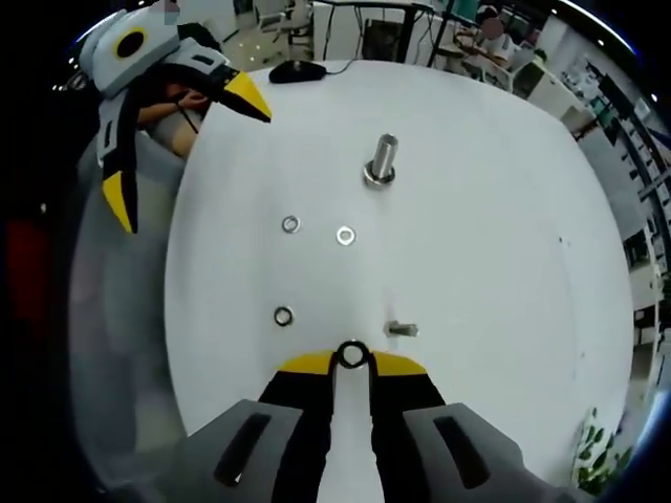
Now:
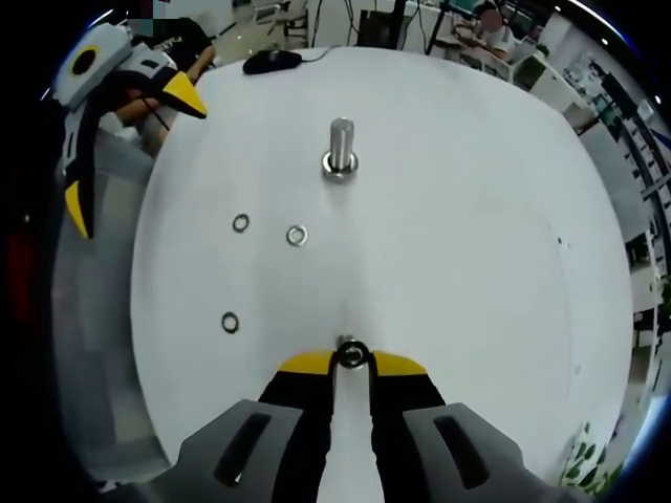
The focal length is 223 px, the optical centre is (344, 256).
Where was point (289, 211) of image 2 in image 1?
[336, 214]
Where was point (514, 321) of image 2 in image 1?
[528, 310]
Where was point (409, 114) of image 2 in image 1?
[431, 128]
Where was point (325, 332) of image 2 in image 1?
[376, 326]
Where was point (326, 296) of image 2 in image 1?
[374, 290]
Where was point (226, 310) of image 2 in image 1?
[279, 305]
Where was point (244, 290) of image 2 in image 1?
[297, 287]
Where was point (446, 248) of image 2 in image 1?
[470, 248]
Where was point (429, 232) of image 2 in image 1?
[456, 234]
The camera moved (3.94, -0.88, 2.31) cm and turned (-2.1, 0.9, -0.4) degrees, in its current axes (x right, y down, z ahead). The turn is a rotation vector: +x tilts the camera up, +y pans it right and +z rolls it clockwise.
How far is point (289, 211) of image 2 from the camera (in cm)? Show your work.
Same point in image 1: (336, 214)
Lens distortion: small
With the camera's turn undone = (336, 214) rotated by (2.1, -0.9, 0.4) degrees = (333, 205)
Parallax in x = 333 - 289 = 44 px
Pixels from centre = 333 - 344 = -11 px
Depth = (focal length * move right - pixels from centre * move ahead) / parallax = (223 * 3.94 - (-11) * 2.31) / 44 = (878.62 - (-25.41)) / 44 = 904.03 / 44 = 20.5 cm
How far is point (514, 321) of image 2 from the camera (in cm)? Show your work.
Same point in image 1: (528, 310)
Lens distortion: too large to triangulate
Depth by eye ≈ 18.2 cm
